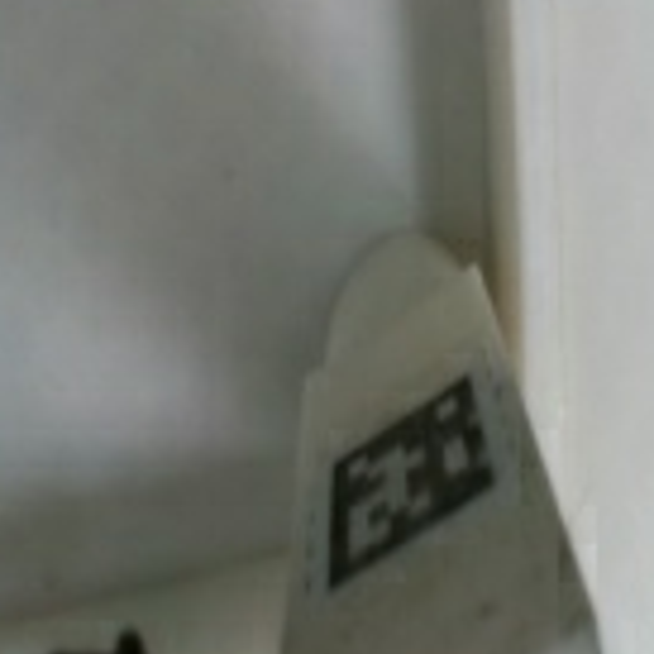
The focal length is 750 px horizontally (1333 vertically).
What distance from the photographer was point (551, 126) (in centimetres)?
11.6

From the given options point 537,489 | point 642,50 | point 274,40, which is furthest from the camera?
point 274,40

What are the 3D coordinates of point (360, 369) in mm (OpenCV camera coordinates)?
(5, 4, 122)

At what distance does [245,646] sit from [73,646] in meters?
0.04

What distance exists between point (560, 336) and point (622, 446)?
0.02 m

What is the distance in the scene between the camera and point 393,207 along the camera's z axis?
0.14 meters

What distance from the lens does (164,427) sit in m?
0.15

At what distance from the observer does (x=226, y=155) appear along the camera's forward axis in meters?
0.14

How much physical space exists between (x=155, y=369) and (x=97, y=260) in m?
0.01

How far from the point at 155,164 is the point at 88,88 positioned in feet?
0.04

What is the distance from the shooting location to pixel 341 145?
14.2cm

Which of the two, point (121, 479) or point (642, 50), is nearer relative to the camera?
point (642, 50)

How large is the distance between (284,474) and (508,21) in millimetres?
68

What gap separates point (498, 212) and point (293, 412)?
0.05 m

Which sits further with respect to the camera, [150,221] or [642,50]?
[150,221]

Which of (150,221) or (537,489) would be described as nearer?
(537,489)

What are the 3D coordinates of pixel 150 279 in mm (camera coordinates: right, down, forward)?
(-33, -5, 145)

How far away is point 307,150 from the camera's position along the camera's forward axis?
0.465ft

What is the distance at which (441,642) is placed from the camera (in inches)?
2.85

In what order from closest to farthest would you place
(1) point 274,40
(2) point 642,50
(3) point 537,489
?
(3) point 537,489
(2) point 642,50
(1) point 274,40

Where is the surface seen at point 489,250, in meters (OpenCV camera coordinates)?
(0.032, -0.008, 0.144)

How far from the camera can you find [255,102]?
0.461ft

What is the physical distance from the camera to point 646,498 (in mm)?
127
